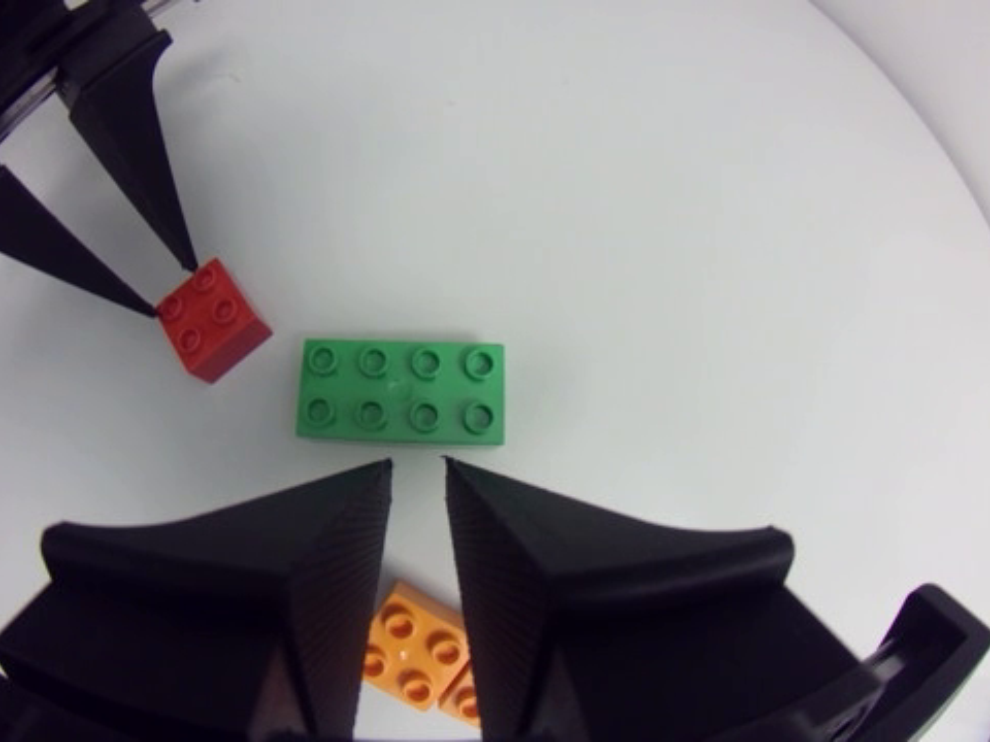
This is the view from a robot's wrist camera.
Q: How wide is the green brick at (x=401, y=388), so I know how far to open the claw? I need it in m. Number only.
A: 0.031
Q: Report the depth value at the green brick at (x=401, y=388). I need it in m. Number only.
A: 0.141
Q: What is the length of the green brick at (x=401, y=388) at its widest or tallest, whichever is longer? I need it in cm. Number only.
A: 6.2
